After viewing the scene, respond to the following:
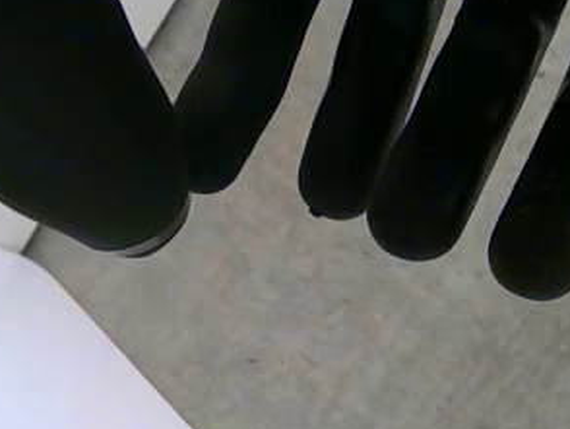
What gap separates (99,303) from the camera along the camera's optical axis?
91.3cm

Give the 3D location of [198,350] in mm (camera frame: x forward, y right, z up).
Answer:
(826, -93, -148)

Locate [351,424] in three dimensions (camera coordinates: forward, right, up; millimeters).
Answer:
(716, 64, -200)

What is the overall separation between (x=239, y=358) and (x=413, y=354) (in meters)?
0.194

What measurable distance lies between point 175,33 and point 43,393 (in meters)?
0.469

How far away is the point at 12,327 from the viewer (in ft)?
2.498

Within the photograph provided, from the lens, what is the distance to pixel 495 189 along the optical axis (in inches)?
27.50

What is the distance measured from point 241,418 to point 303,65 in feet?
1.248

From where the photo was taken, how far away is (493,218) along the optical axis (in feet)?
2.271

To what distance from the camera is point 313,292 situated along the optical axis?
0.770m

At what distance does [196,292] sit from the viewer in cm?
84.4

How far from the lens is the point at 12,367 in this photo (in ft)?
2.251

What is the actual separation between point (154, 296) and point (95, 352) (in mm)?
92

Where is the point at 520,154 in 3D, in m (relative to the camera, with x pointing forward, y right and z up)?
(0.692, 0.213, 0.054)

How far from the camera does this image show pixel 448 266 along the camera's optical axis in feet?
2.309

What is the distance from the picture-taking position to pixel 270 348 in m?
0.780

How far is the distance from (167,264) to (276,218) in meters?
0.149
